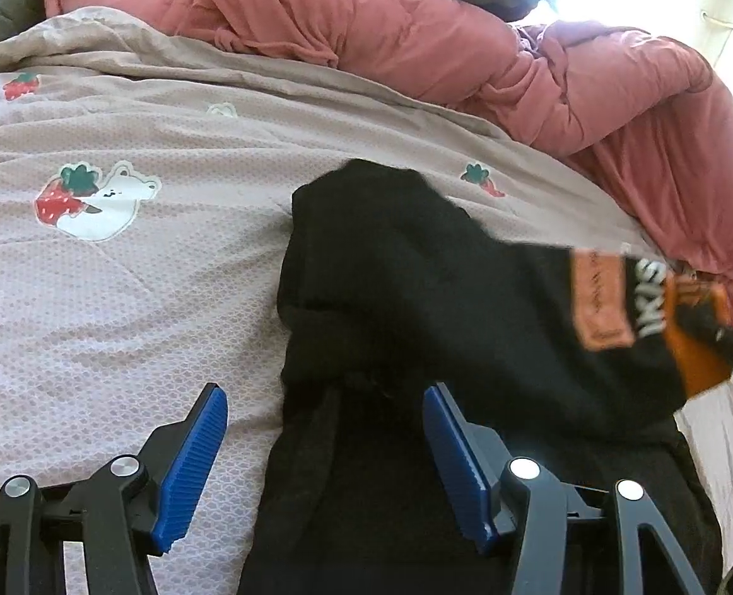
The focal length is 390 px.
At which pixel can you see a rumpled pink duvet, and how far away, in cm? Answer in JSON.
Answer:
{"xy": [449, 40], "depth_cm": 44.4}

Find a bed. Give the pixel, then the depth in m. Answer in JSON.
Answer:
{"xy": [8, 337], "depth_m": 0.136}

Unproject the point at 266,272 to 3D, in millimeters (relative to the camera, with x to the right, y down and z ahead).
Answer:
(-64, -16, 243)

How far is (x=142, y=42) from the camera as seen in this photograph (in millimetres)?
364

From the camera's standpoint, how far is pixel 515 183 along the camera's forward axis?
19.35 inches

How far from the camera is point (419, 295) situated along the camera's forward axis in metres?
0.173

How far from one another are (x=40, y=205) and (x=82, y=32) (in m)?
0.328

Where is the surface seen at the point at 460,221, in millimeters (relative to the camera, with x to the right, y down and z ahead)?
(54, -43, 216)

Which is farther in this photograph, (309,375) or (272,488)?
(309,375)

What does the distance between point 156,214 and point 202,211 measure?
3.4cm

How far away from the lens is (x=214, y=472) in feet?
0.472

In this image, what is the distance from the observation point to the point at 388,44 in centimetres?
43.7

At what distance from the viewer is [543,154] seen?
525 mm

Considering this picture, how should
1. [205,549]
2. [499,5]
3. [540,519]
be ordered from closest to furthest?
[540,519] < [205,549] < [499,5]

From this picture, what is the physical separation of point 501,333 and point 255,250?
16.5 cm

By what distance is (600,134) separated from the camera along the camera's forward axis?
0.499 meters

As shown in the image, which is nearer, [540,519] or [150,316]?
[540,519]

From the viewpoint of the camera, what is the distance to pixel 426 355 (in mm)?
167

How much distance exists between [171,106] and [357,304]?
33.1 centimetres
